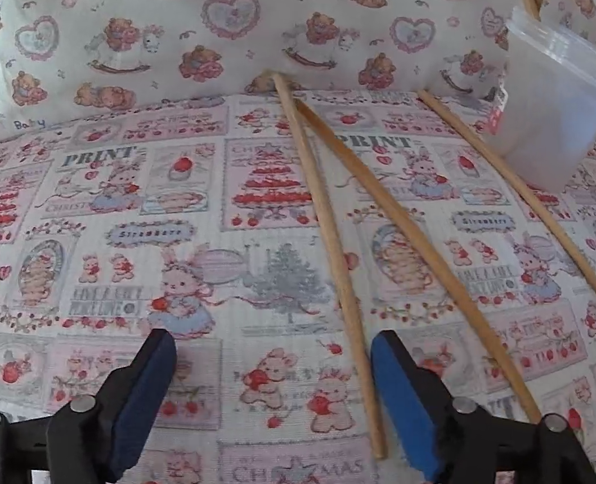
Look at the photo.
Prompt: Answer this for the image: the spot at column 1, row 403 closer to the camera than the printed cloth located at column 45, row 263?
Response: Yes

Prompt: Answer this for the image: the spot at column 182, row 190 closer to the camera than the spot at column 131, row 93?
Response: Yes

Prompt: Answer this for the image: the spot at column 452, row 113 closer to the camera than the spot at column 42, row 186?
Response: No

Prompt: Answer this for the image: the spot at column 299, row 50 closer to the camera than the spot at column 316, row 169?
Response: No

